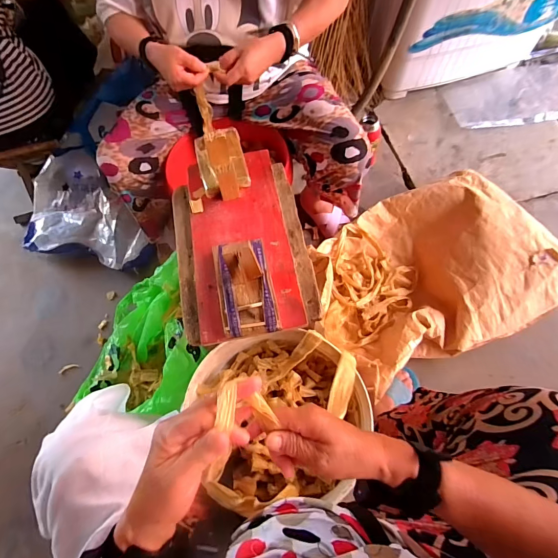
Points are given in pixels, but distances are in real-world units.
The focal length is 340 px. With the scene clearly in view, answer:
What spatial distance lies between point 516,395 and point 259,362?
1.248 ft

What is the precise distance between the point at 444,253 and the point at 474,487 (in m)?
0.728

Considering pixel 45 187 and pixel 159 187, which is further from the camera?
pixel 45 187

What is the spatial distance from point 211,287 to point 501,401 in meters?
0.456

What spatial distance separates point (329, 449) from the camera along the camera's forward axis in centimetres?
32.7

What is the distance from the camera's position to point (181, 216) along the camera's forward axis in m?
0.634

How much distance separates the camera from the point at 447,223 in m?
0.975

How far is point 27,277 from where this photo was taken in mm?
1074

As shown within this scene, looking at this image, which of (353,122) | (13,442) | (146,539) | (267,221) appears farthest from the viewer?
(13,442)

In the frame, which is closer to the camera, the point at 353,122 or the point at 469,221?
the point at 353,122

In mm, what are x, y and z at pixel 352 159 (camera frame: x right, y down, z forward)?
(144, -241, 716)

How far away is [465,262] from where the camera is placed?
919 mm

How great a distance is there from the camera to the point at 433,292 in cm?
97.0

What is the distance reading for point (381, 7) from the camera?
43.78 inches

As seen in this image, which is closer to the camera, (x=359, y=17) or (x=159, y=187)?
(x=159, y=187)

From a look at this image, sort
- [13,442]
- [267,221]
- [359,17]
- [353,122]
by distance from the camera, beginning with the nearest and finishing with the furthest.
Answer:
[267,221], [353,122], [13,442], [359,17]

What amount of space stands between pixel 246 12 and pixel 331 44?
516mm

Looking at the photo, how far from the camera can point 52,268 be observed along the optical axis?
1.081m

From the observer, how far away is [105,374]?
2.782 ft

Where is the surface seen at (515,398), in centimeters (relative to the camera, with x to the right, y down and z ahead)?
(32.1, 16.6, 49.9)

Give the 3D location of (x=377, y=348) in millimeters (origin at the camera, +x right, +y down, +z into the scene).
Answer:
(238, 175, 872)

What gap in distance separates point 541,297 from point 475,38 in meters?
0.813

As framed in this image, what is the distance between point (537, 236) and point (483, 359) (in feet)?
1.069
